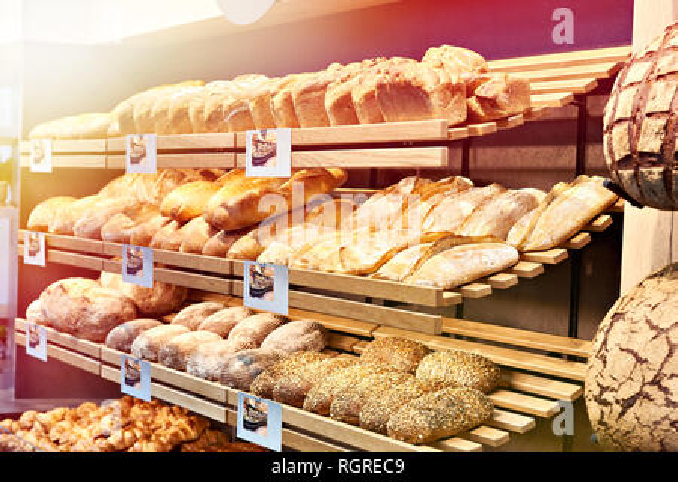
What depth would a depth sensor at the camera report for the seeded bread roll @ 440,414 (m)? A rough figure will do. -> 2.1 m.
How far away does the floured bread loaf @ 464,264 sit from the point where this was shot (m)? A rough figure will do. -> 2.1 m.
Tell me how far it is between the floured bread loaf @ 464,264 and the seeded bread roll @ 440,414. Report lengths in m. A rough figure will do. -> 0.3 m.
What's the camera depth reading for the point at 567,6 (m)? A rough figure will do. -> 2.3 m.
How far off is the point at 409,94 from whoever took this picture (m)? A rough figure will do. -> 2.2 m.
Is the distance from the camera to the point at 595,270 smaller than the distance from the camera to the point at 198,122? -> Yes.
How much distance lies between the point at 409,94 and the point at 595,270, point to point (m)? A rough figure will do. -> 0.6 m.
